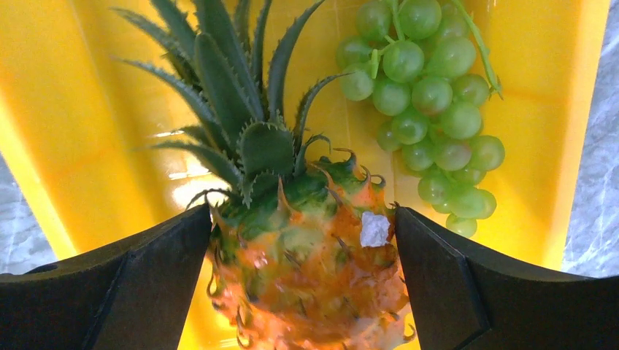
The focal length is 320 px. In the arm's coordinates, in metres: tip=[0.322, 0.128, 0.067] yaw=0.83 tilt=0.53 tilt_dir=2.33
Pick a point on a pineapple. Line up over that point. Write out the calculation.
Pineapple: at (308, 288)
Going straight down, the gripper lands at: (302, 213)
Offset right in the image ≈ 0.002 m
Offset up in the image ≈ -0.012 m
Image right, in the arm's axes = (cos(yaw), sin(yaw)) = (cos(0.83), sin(0.83)) = (0.675, 0.738)
Image up, in the arm's axes = (-sin(yaw), cos(yaw)) = (-0.738, 0.675)
Move = offset right * image right + offset up * image up = 0.002 * (0.675, 0.738) + (-0.012) * (-0.738, 0.675) = (0.010, -0.007) m
Target = tip + move = (0.322, 0.128) + (0.010, -0.007) = (0.332, 0.121) m
Length of the move = sqrt(0.010^2 + (-0.007)^2) = 0.012 m
Lined up to begin with (within 0.02 m)? 0.012 < 0.02, so yes
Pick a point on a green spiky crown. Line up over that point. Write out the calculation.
Green spiky crown: at (246, 146)
Going straight down, the gripper lands at: (302, 213)
Offset right in the image ≈ -0.020 m
Offset up in the image ≈ 0.037 m
Image right, in the arm's axes = (cos(yaw), sin(yaw)) = (cos(0.83), sin(0.83)) = (0.675, 0.738)
Image up, in the arm's axes = (-sin(yaw), cos(yaw)) = (-0.738, 0.675)
Move = offset right * image right + offset up * image up = -0.020 * (0.675, 0.738) + 0.037 * (-0.738, 0.675) = (-0.041, 0.010) m
Target = tip + move = (0.322, 0.128) + (-0.041, 0.010) = (0.281, 0.138) m
Length of the move = sqrt((-0.041)^2 + 0.010^2) = 0.042 m
Lined up to begin with (within 0.02 m)? 0.042 >= 0.02, so no
